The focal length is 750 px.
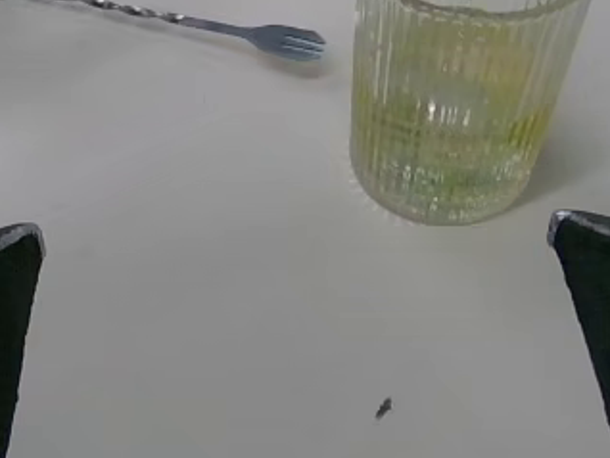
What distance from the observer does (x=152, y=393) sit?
235 millimetres

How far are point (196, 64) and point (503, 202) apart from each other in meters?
0.14

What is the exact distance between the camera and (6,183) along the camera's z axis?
28.2cm

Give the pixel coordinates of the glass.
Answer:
(476, 52)

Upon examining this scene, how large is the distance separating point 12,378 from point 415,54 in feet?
0.53

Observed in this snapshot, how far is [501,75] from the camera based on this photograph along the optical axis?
0.21m

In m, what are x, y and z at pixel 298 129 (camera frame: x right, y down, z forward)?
(-0.003, -0.040, 0.301)

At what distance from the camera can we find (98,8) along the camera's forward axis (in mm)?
344

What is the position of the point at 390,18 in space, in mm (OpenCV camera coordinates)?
(24, -61, 218)

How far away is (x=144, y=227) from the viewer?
27.2 centimetres

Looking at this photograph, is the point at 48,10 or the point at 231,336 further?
the point at 48,10

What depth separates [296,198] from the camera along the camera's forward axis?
28.2 cm

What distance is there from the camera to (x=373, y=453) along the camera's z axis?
227 millimetres

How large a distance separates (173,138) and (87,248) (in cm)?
5.9

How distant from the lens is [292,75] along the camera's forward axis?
1.044 feet

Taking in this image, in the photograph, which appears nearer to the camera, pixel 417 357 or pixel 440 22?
pixel 440 22

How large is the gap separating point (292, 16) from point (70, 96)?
10.7 centimetres

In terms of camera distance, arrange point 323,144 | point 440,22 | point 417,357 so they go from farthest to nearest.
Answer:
1. point 323,144
2. point 417,357
3. point 440,22
